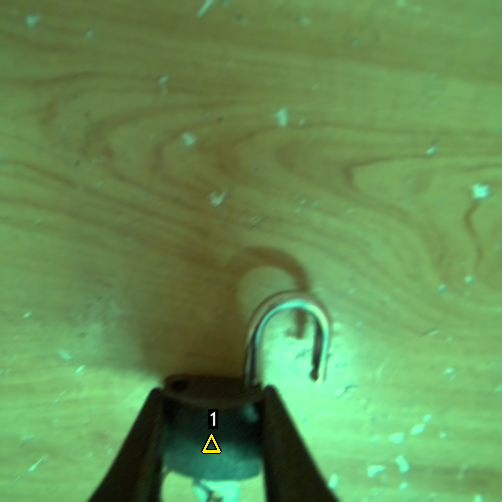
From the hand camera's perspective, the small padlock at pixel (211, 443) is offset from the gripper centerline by 0.1 inches down.
